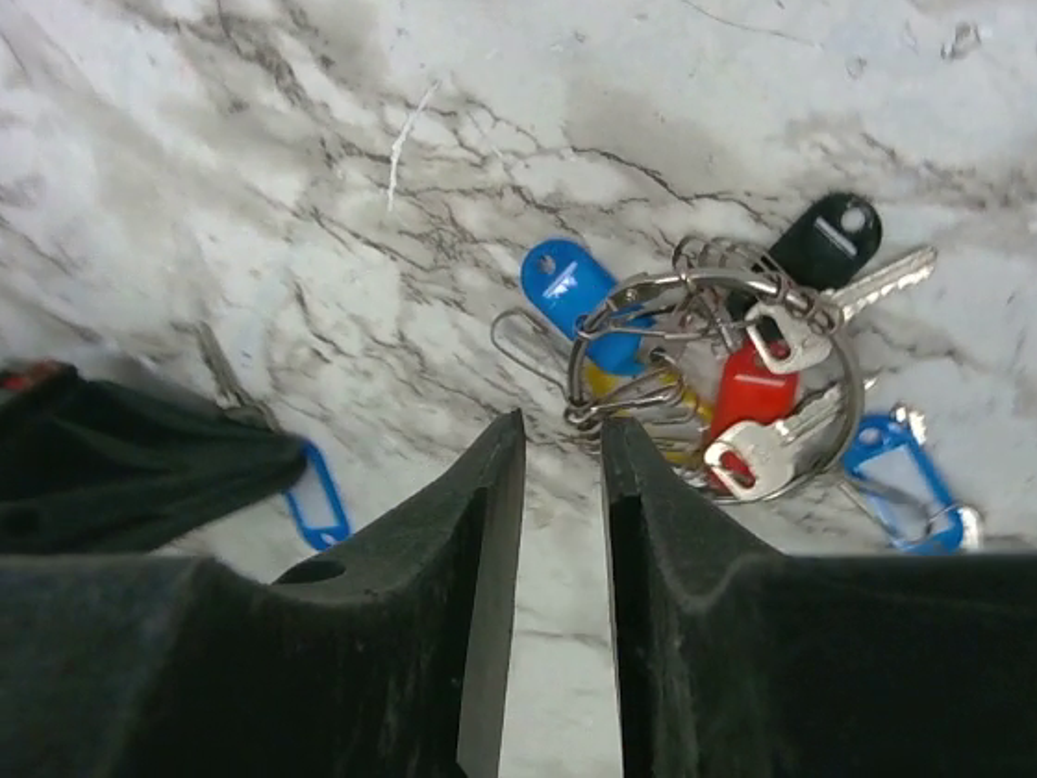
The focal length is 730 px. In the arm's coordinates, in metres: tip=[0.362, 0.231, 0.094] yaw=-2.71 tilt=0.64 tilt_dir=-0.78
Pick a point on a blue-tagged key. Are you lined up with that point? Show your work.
Blue-tagged key: pixel (891, 467)
Where the gripper would land if it went straight down: (630, 331)
Error right in the picture ≈ 0.078 m
Error up in the picture ≈ -0.038 m
Picture right, in the arm's axes = (cos(yaw), sin(yaw)) = (cos(-2.71), sin(-2.71)) = (-0.908, -0.418)
Picture up, in the arm's axes = (-sin(yaw), cos(yaw)) = (0.418, -0.908)
Move = error right · picture right + error up · picture up = 0.078 · (-0.908, -0.418) + (-0.038) · (0.418, -0.908) = (-0.087, 0.002) m
Goal = tip + move = (0.362, 0.231) + (-0.087, 0.002) = (0.275, 0.233) m
Distance to move = √((-0.087)² + 0.002²) = 0.087 m
Lined up (within 0.02 m)? 0.087 ≥ 0.02, so no
